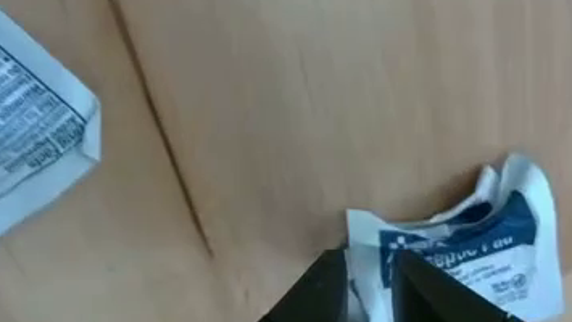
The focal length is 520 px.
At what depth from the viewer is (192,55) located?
9.2 centimetres

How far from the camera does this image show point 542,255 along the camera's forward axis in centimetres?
12.3

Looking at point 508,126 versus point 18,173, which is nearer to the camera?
point 18,173

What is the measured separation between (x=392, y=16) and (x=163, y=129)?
0.152 feet

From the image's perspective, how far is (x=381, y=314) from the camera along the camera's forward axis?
4.59 inches

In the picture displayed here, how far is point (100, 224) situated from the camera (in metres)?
0.100

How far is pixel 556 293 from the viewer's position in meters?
0.131

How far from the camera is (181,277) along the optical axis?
108 millimetres

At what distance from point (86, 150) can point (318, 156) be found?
0.138 feet

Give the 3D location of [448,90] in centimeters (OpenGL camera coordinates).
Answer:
(3.3, 1.4, -10.5)

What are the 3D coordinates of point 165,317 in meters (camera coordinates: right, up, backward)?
(-0.025, -0.033, -0.110)

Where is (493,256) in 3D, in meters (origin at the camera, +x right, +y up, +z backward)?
(0.048, -0.022, -0.117)

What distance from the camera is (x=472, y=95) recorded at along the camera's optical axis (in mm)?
107

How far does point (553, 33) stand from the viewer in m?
0.105

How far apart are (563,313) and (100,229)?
12.1 cm

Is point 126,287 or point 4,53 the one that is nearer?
point 4,53

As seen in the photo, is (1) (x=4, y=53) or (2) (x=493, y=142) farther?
(2) (x=493, y=142)

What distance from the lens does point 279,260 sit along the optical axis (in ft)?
0.365

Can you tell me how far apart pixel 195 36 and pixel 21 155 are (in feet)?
0.113
